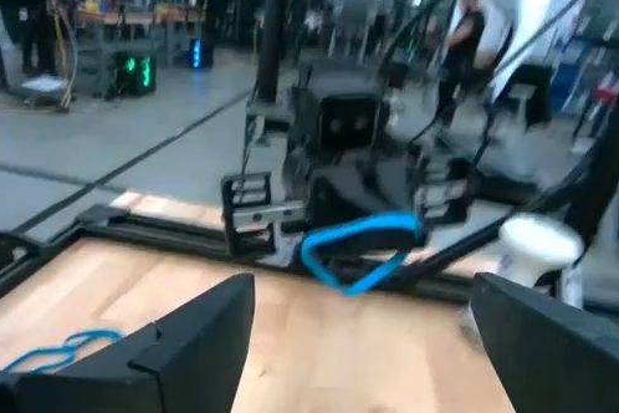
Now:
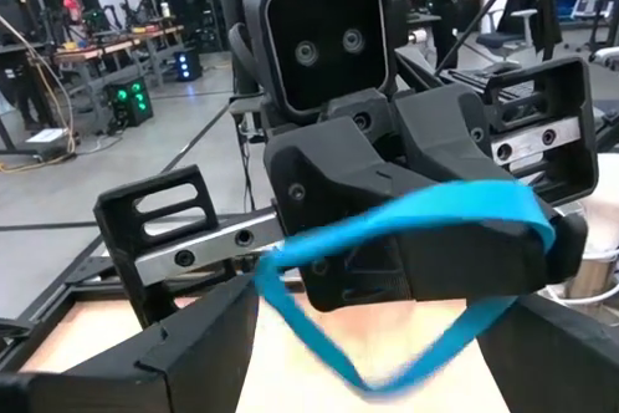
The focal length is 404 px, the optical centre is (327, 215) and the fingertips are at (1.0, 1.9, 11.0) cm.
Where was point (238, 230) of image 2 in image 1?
[286, 209]
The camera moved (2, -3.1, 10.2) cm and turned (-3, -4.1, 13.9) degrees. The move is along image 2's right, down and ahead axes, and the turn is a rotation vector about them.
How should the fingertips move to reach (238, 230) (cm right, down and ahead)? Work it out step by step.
In image 1: (286, 209)
Lens distortion: small
Corrected for the turn = (286, 209) rotated by (3, 4.1, -13.9) degrees = (312, 195)
Disparity in x = 312 - 238 = 74 px
Pixels from centre = 312 - 327 = -15 px
Depth = (focal length * move right - pixels from centre * move ahead) / disparity = (404 * 2 - (-15) * 10.2) / 74 = (808 - (-153)) / 74 = 961 / 74 = 13.0 cm
Right of the camera = (x - centre x) * depth / focal length = (238 - 327) * 13.0 / 404 = -2.9 cm
Down from the camera = (y - centre y) * depth / focal length = (230 - 215) * 13.0 / 404 = 0.5 cm
Offset = (right, down, depth) - fingertips = (-2.9, 0.5, 13.0) - (1.0, 1.9, 11.0) = (-3.9, -1.4, 2.0) cm
Between the fingers? no
